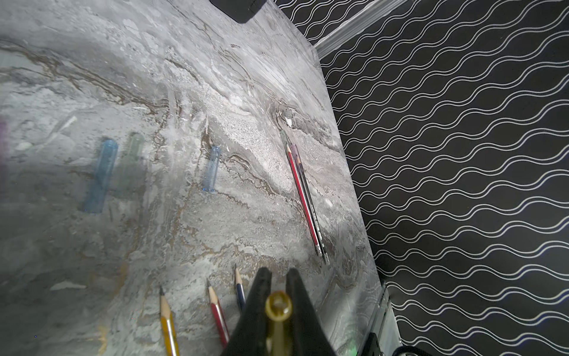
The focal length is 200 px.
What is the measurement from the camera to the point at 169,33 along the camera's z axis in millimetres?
209

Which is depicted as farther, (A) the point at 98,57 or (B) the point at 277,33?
(B) the point at 277,33

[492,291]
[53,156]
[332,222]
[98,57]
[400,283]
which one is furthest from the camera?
[400,283]

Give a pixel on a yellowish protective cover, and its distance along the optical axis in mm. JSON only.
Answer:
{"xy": [278, 303], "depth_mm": 72}

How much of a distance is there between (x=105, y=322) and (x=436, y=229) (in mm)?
625

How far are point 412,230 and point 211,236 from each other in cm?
54.7

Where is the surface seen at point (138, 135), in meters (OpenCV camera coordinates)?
(-0.113, -0.025, 0.159)

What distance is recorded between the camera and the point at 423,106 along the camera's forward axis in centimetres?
52.5

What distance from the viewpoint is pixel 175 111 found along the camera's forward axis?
0.191 m

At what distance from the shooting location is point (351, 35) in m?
0.655

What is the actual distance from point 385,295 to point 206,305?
55.1 centimetres

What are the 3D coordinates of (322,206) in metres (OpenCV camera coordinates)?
(0.083, 0.069, 0.386)

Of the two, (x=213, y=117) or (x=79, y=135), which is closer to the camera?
(x=79, y=135)

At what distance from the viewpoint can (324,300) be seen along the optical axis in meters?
0.304

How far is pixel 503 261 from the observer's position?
0.425m

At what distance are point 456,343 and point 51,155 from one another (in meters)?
0.760

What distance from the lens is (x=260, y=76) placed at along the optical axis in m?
0.334

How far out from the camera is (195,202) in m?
0.182
